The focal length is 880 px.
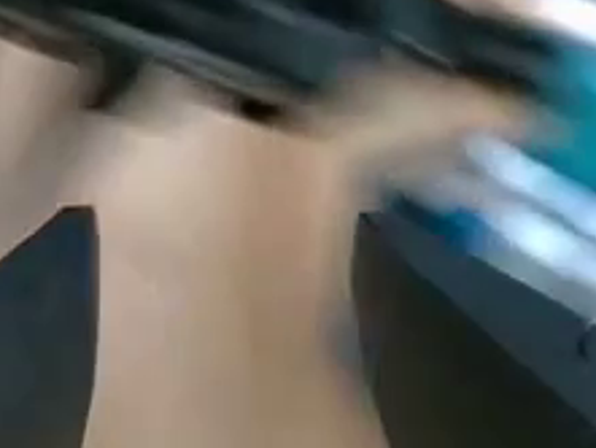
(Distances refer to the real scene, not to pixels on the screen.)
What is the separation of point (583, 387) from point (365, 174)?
1.370 feet

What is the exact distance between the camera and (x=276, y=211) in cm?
43.9

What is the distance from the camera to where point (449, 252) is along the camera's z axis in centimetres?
9.6

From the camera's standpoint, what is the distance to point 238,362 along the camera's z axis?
1.194ft

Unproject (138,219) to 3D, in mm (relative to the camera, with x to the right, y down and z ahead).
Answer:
(-75, -2, 403)

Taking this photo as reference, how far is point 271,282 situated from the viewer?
403 mm

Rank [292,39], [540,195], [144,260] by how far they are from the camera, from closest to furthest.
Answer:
[292,39] → [540,195] → [144,260]

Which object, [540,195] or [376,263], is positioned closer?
[376,263]

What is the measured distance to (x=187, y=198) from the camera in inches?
16.71

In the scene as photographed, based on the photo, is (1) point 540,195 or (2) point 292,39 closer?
(2) point 292,39

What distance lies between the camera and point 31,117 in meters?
0.427

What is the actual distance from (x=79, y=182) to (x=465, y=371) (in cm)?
34.9

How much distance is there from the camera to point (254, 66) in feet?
0.753

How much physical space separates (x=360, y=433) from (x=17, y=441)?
0.302 m

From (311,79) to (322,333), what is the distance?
18.0 cm

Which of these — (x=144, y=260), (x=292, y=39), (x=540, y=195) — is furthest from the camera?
(x=144, y=260)

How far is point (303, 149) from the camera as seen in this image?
48.3 centimetres

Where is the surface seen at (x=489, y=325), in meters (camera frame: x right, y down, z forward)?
(0.016, 0.008, 0.079)

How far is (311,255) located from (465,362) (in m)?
0.344

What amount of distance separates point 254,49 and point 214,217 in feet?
0.666

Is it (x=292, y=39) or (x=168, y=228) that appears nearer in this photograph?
(x=292, y=39)

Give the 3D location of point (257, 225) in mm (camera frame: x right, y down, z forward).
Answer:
(-21, 0, 426)

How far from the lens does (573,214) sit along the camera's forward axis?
33.5 centimetres
